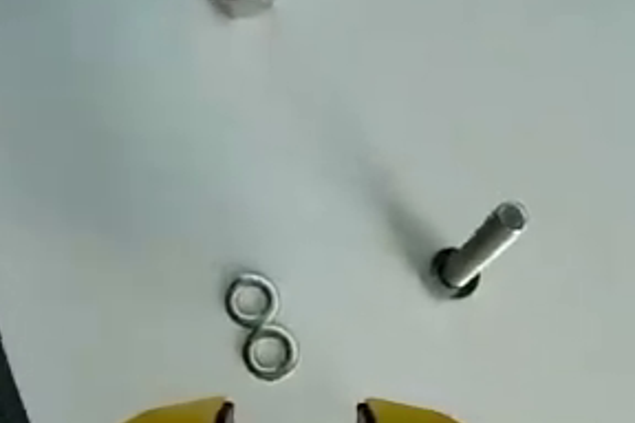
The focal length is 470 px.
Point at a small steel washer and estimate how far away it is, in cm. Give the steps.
Position in the image: (270, 331)
Endpoints: (250, 333), (289, 372)
Size in pixels = sqrt((289 - 250)**2 + (372 - 333)**2) = 55 px
True size ~ 1.9 cm
Distance = focal length * true size / size in pixels = 470 * 1.9 / 55 = 16.2 cm
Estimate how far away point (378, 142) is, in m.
0.19
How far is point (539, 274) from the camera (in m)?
0.16
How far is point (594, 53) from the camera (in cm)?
20.3
